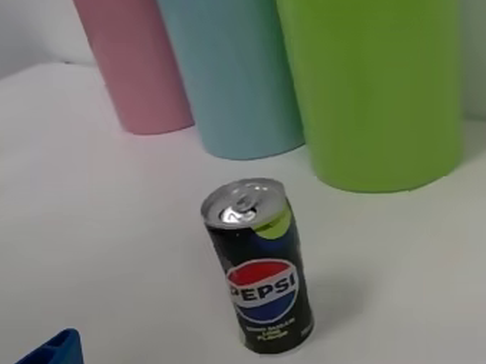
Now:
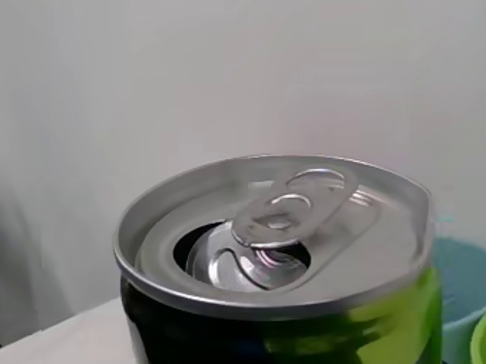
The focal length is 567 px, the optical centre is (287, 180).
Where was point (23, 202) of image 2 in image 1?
out of view
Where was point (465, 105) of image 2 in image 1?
out of view
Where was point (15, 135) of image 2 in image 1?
out of view
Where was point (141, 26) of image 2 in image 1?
out of view
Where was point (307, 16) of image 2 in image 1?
out of view
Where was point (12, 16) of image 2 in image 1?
out of view
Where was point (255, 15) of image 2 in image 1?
out of view
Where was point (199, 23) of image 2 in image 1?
out of view
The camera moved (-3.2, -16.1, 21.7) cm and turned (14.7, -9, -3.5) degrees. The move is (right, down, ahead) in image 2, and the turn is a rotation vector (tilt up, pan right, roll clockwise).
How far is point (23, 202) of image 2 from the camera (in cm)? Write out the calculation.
In image 1: out of view, so can't triangulate
Estimated depth: about 131.5 cm
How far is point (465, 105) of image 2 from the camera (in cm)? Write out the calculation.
In image 1: out of view, so can't triangulate
Estimated depth: about 41.2 cm
